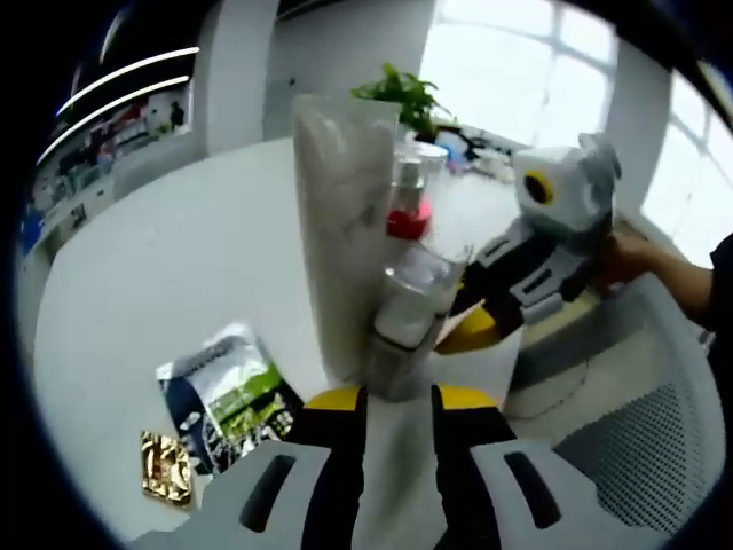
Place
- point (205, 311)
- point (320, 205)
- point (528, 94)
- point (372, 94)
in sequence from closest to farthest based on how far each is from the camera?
point (320, 205), point (205, 311), point (372, 94), point (528, 94)

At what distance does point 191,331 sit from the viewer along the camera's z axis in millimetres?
182

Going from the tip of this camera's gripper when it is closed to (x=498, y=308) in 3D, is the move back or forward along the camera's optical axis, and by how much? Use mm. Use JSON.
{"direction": "forward", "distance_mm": 29}

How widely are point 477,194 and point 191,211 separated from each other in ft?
2.275

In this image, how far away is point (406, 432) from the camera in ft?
0.518

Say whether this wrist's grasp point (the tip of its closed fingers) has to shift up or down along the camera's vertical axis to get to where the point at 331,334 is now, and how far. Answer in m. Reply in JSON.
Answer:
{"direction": "up", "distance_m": 0.024}

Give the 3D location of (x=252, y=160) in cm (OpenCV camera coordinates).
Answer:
(-44.7, -39.5, 62.6)

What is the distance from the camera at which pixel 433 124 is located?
78.7 cm

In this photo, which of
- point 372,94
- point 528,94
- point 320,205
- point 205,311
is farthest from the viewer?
point 528,94

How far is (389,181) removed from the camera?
0.323ft

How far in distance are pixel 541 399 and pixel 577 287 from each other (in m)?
1.103

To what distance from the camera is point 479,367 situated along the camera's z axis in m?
0.210

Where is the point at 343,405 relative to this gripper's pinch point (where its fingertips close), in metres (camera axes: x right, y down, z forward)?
(-0.017, -0.001, -0.035)

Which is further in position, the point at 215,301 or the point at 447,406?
the point at 215,301

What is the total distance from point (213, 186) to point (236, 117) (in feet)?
7.404

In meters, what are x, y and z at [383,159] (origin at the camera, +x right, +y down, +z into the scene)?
(-0.003, -0.048, 0.087)

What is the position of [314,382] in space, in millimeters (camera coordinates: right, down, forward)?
(-61, 80, 178)

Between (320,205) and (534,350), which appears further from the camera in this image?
(534,350)

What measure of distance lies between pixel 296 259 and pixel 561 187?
0.934 ft

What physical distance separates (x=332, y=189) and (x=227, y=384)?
184 millimetres

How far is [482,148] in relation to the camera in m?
1.063

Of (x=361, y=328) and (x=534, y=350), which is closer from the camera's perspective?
(x=361, y=328)

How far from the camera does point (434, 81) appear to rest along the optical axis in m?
1.592

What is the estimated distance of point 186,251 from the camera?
0.876 feet

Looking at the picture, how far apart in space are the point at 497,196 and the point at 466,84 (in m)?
1.706

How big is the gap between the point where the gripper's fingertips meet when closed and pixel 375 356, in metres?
0.017

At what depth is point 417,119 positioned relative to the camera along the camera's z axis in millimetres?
755
